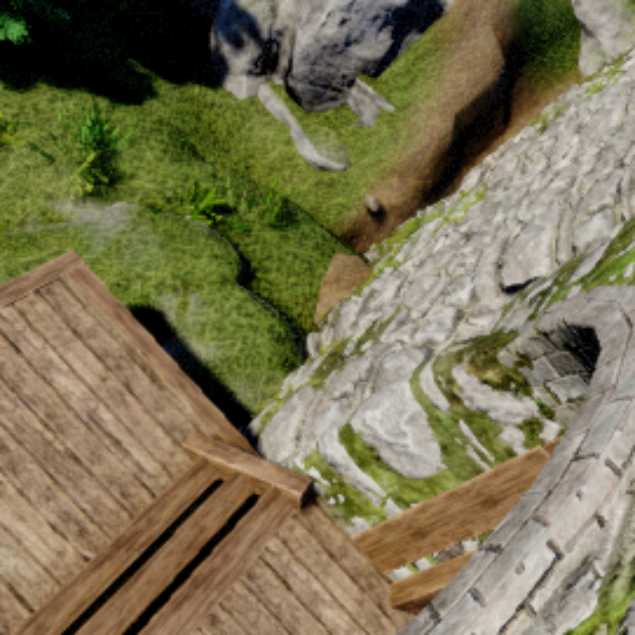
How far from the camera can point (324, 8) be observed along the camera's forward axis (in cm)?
892

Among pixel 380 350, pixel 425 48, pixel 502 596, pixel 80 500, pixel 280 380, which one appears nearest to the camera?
pixel 502 596

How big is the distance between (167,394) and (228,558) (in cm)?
162

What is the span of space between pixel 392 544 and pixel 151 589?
1826 mm

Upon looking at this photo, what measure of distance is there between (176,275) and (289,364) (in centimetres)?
150

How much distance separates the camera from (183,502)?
608cm

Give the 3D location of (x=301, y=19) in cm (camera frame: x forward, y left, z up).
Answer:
(905, 14, 359)

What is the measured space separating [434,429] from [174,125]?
617cm

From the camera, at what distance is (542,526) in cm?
215

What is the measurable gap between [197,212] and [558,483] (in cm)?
708

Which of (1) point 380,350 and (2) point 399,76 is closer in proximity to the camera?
(1) point 380,350

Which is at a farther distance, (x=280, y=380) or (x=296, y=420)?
(x=280, y=380)

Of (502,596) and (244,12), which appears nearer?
(502,596)

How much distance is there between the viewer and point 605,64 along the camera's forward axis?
10.6 metres

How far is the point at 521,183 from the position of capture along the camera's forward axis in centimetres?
821

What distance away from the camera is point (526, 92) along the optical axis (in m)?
10.3

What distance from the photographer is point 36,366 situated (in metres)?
6.13

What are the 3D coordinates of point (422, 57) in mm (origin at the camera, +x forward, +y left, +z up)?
(9469, -1397, 3354)

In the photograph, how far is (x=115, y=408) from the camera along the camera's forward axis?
20.7 ft

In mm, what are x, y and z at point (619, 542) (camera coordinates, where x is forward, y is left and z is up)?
(1997, -846, -624)

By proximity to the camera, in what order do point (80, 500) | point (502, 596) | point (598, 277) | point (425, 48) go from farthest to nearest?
1. point (425, 48)
2. point (80, 500)
3. point (598, 277)
4. point (502, 596)

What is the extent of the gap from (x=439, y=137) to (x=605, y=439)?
788cm

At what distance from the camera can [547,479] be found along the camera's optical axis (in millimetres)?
2383
